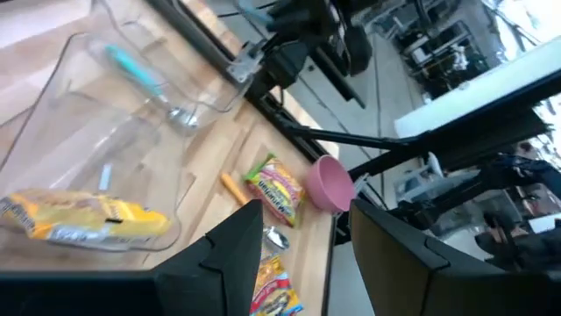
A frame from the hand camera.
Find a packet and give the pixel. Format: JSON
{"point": [83, 216]}
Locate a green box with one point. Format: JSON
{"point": null}
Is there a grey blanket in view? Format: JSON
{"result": false}
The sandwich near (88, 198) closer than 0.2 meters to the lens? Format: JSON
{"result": null}
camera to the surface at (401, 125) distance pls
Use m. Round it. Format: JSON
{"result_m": 4.3}
